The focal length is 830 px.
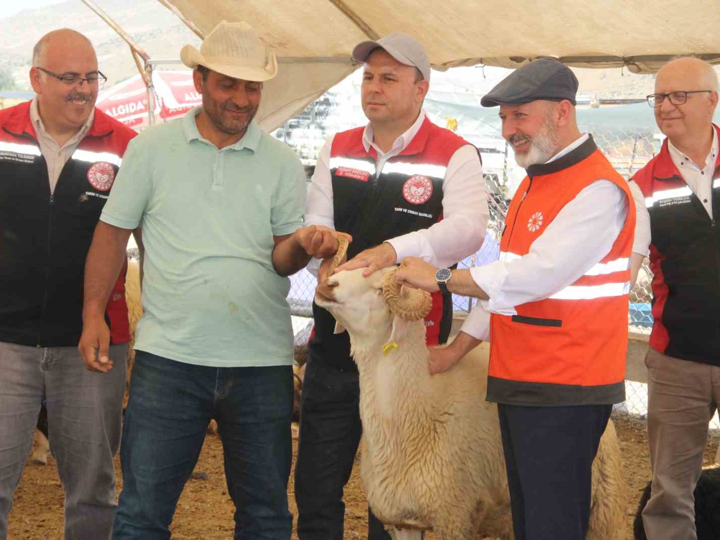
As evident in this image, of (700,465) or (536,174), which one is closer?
(536,174)

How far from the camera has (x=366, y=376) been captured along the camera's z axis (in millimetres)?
3488

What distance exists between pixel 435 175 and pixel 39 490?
3822mm

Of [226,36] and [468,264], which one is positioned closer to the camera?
[226,36]

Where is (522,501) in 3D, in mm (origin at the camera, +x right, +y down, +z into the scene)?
(570, 812, 2911)

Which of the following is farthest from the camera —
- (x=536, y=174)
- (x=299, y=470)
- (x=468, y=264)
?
(x=468, y=264)

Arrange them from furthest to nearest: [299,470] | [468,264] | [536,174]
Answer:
[468,264] → [299,470] → [536,174]

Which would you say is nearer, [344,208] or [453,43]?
[344,208]

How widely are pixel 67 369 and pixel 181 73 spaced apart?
15.5 meters

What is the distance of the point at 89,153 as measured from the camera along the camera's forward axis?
11.6 ft

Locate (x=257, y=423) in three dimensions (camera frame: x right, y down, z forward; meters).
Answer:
(-0.39, 0.58, 3.16)

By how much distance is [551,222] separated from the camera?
2.80 meters

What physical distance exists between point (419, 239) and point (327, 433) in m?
0.95

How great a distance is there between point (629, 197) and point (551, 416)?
0.77m

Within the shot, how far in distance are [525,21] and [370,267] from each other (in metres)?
3.50

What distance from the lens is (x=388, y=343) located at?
3.36m

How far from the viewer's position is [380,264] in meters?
3.18

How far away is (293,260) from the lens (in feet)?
10.2

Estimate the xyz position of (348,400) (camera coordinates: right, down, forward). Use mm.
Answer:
(-51, 563, 3589)

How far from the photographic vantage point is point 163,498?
121 inches

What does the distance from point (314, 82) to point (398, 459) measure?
15.6 ft

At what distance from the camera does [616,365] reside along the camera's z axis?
2.83 m

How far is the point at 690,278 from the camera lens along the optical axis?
382 cm
